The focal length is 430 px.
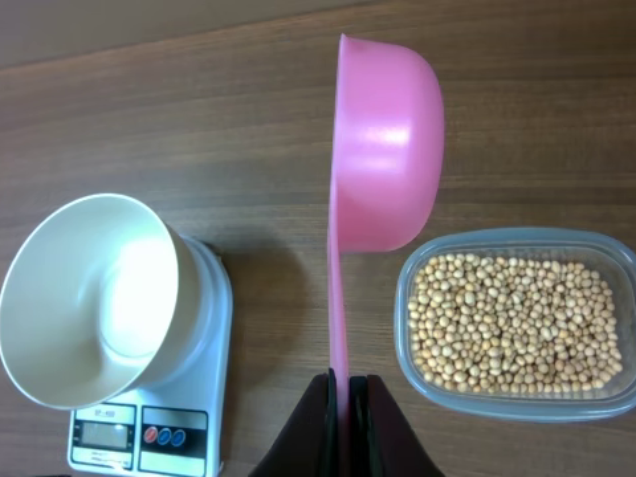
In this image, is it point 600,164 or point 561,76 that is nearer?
point 600,164

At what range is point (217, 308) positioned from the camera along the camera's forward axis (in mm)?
390

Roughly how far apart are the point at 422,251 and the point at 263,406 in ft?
0.658

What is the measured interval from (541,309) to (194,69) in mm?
453

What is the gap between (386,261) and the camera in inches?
14.91

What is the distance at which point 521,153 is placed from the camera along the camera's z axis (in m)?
0.366

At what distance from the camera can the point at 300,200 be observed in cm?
42.3

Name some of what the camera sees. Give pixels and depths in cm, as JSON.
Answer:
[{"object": "beige beans", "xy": [516, 326], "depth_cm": 28.7}, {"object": "pink scoop", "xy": [390, 131], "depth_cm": 11.0}]

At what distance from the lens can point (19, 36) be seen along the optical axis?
0.565 metres

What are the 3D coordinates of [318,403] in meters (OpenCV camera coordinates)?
(0.000, 0.029, 0.077)

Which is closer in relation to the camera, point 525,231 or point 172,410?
point 525,231

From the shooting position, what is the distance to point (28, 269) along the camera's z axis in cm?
37.9

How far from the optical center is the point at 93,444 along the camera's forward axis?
403 millimetres

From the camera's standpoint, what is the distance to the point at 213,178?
1.522ft

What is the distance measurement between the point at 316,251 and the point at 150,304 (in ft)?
0.514

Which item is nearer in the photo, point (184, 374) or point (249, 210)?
point (184, 374)

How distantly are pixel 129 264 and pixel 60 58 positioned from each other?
366mm

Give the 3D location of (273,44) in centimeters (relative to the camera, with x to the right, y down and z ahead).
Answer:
(-4.9, -22.0, 48.9)
